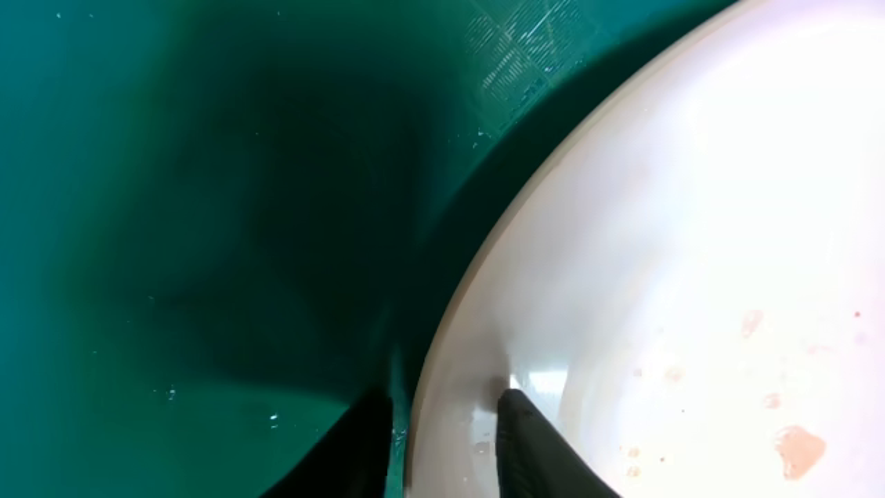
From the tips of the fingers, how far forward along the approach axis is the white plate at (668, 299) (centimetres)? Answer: 1.0 centimetres
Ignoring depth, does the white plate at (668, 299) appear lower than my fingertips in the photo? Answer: no
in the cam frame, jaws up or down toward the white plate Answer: up
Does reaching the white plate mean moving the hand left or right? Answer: right
